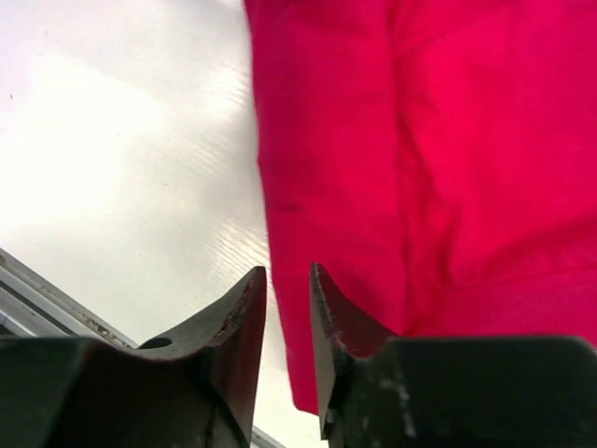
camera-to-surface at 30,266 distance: 275 mm
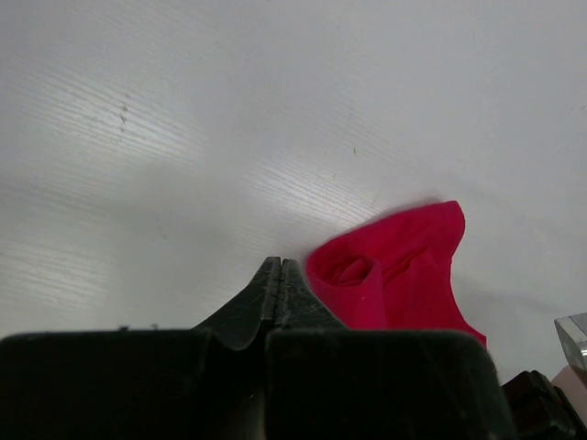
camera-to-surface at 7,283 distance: 233 mm
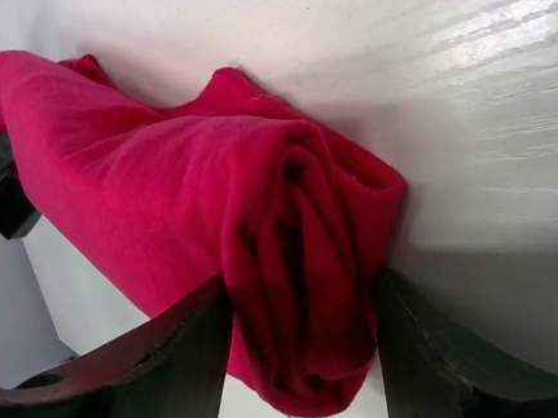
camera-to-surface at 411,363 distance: 91 mm
